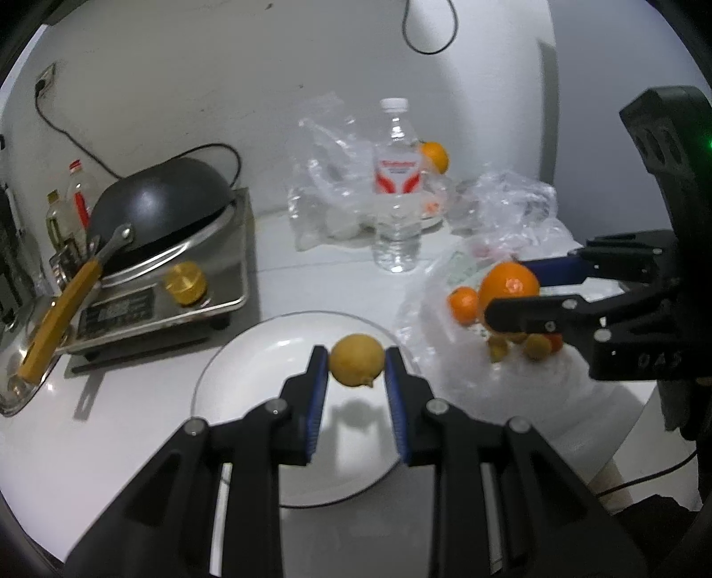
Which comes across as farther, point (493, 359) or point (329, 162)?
point (329, 162)

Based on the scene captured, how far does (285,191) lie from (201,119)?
0.28m

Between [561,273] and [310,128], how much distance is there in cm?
35.2

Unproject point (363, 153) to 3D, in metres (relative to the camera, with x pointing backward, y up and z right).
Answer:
(-0.331, 0.177, 0.013)

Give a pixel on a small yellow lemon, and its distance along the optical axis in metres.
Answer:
(357,361), 0.110 metres

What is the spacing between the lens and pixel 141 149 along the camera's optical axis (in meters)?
0.43

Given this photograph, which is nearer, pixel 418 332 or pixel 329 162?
pixel 418 332

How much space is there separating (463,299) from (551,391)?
0.13 meters

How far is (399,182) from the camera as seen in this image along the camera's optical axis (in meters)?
0.30

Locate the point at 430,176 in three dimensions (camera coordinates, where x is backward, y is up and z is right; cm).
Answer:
(-44.1, 19.7, 13.6)

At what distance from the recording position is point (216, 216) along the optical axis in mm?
359

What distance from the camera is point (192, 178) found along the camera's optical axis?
345 millimetres

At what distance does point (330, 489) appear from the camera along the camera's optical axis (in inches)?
5.42

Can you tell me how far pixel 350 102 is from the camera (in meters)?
0.53

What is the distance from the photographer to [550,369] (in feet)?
0.68

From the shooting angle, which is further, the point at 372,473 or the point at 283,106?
the point at 283,106

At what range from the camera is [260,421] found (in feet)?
0.23

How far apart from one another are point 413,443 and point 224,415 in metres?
0.18

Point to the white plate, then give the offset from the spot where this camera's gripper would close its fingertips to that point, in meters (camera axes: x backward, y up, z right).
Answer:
(249, 378), offset (-0.089, -0.046, -0.092)
